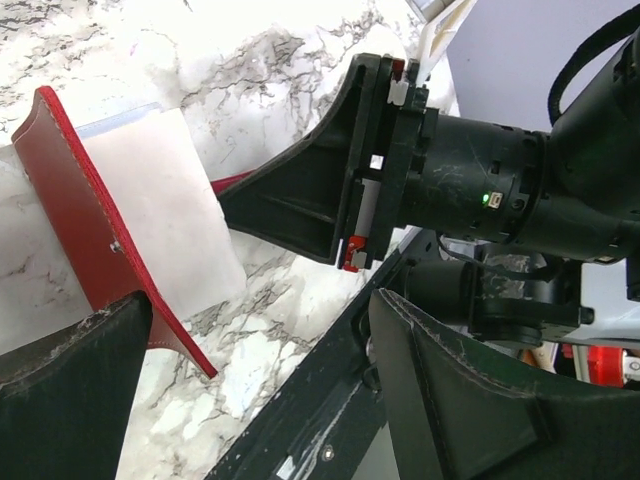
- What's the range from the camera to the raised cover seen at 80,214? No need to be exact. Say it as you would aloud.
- sixteen centimetres
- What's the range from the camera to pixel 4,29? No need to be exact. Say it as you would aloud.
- seventeen centimetres
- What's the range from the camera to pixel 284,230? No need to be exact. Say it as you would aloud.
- twenty-three centimetres
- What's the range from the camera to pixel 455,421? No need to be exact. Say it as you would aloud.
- eight centimetres
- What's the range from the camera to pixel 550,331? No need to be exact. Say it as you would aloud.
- thirty-five centimetres
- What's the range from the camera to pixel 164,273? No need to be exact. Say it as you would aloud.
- nineteen centimetres
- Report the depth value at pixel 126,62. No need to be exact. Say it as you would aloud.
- twenty-two centimetres
